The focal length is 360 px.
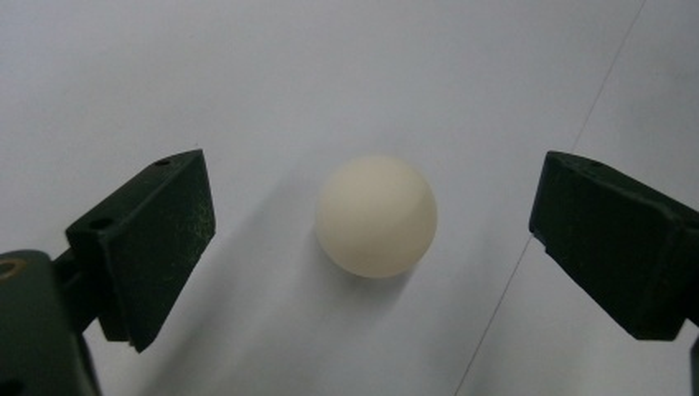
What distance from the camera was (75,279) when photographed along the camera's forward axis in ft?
0.19

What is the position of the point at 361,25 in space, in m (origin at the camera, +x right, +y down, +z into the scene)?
(0.006, -0.085, 0.176)

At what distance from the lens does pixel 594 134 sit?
184mm

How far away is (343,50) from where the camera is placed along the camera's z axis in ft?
0.55

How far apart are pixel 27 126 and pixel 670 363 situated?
26.0cm

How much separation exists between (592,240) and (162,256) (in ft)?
0.30

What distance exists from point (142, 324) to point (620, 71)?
0.26 meters

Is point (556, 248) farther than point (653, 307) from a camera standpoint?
Yes

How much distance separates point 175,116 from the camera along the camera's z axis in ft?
0.45

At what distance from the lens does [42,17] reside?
0.463ft

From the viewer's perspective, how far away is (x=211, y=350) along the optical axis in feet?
0.36

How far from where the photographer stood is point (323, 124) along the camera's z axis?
0.15 meters

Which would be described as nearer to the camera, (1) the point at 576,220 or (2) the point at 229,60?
(1) the point at 576,220

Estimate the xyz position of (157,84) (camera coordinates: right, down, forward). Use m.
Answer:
(-0.076, -0.045, 0.141)

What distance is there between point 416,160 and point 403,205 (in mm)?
56

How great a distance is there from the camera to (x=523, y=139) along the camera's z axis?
0.562 feet

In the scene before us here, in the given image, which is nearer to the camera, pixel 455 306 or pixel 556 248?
pixel 556 248

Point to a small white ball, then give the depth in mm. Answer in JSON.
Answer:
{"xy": [376, 216], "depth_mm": 100}
